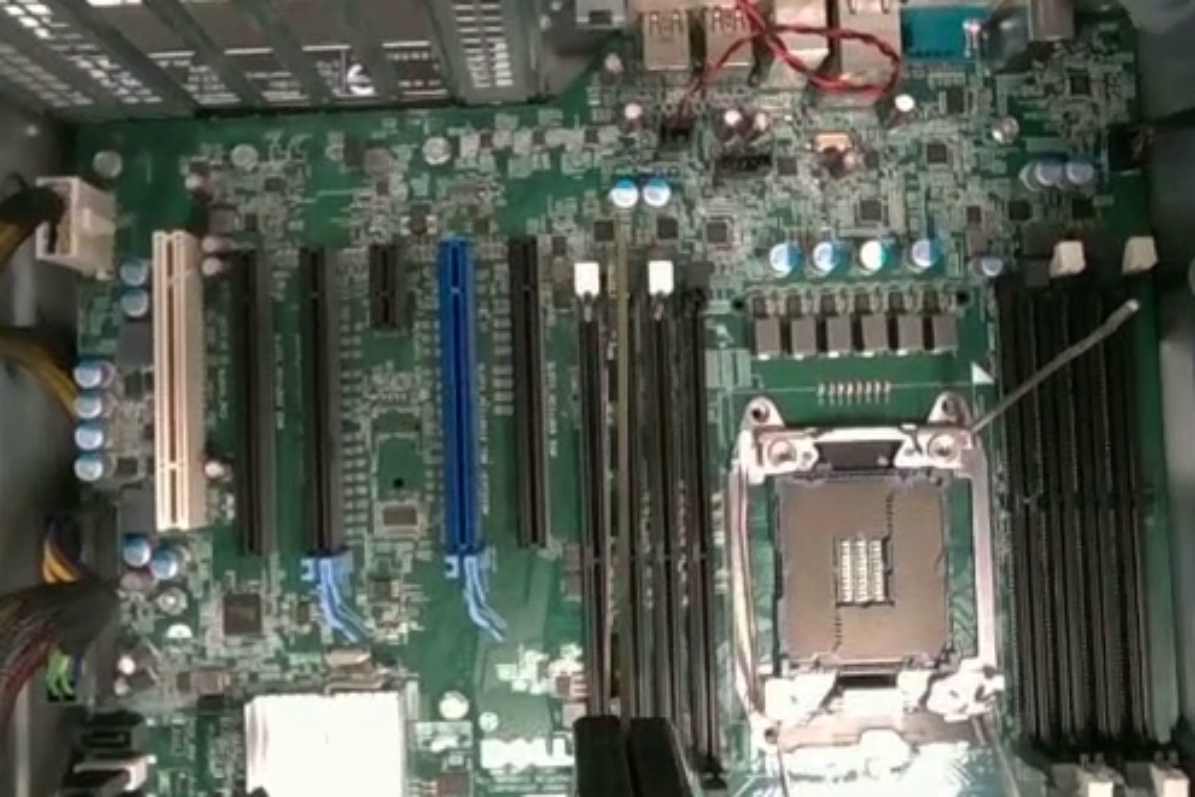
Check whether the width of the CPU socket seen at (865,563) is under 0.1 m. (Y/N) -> Y
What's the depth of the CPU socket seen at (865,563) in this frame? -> 0.28 m
